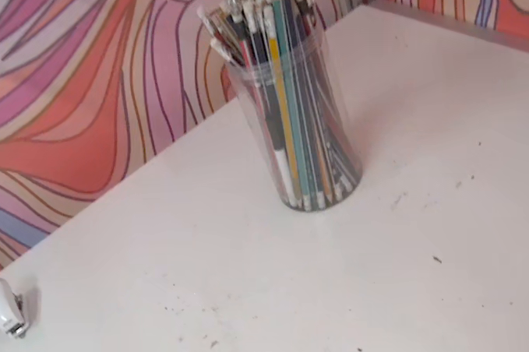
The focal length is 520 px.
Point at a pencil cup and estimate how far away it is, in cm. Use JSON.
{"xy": [285, 93], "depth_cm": 41.8}
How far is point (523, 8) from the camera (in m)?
0.54
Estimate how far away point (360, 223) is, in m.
0.46
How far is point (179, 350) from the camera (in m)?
0.45
